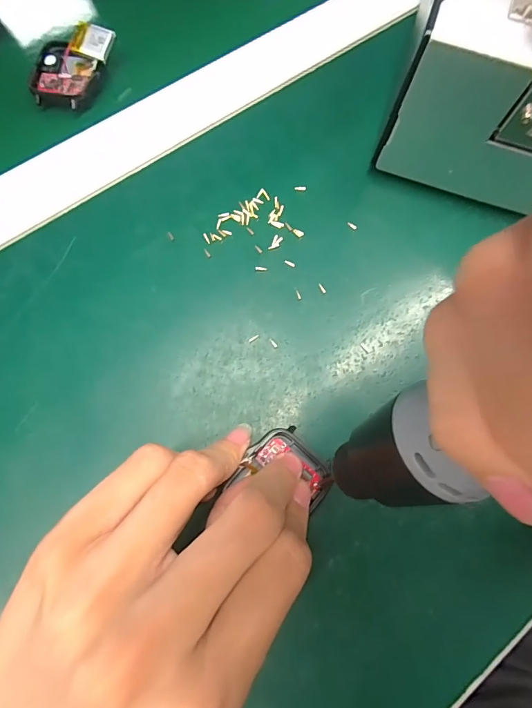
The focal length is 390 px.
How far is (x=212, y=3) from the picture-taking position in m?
0.54

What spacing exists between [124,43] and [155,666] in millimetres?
702

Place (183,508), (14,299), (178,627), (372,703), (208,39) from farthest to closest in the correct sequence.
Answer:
1. (208,39)
2. (14,299)
3. (372,703)
4. (183,508)
5. (178,627)

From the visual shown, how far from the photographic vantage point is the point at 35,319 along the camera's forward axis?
198mm

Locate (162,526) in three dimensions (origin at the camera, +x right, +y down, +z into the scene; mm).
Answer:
(-31, 52, 119)

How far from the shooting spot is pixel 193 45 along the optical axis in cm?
57.0

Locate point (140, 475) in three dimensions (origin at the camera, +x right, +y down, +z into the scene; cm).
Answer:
(-4.3, 4.2, 13.3)

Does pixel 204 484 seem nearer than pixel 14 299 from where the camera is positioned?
Yes

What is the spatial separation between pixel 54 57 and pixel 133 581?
0.963 ft

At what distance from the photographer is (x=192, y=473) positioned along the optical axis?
0.425 feet

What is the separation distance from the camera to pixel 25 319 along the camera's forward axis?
197mm

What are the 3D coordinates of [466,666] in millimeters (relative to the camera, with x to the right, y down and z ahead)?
(84, 132, 165)

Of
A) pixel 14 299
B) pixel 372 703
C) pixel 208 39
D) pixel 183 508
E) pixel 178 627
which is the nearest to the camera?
pixel 178 627

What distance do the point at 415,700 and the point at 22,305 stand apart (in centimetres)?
25.4

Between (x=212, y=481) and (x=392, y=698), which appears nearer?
(x=212, y=481)

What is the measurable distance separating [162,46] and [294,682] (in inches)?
28.42

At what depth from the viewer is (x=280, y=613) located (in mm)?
116

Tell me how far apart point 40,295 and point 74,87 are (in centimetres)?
13.5

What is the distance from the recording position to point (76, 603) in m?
0.10

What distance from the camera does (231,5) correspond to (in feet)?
1.81

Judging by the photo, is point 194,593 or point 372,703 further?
point 372,703

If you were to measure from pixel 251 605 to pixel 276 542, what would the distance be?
0.063 feet

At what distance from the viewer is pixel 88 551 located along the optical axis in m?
0.12
